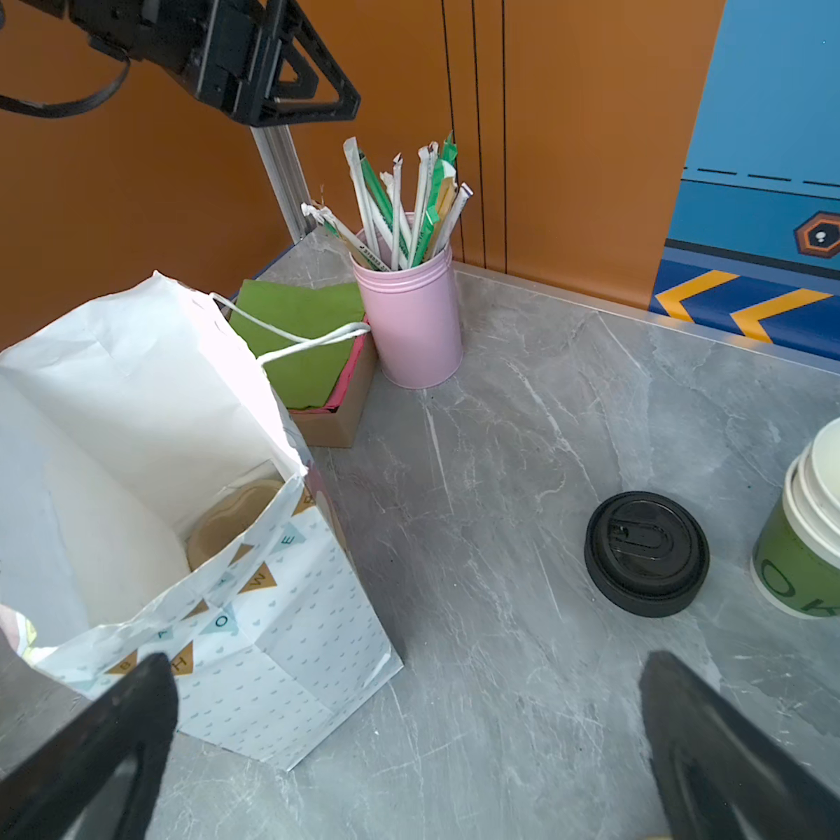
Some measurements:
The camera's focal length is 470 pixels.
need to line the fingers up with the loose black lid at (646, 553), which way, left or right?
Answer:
For the loose black lid at (646, 553), it's right.
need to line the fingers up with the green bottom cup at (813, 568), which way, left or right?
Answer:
For the green bottom cup at (813, 568), it's right.
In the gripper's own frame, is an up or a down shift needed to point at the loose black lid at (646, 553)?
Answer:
It's down in the gripper's frame.
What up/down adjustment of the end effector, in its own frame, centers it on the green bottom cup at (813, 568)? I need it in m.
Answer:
It's 0.136m down.
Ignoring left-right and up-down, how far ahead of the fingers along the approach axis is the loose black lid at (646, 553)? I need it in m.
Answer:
About 0.214m along the axis.
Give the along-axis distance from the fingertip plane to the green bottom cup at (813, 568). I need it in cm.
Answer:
Around 16.2cm to go.
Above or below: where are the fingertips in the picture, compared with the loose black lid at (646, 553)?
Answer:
In the picture, the fingertips are below the loose black lid at (646, 553).
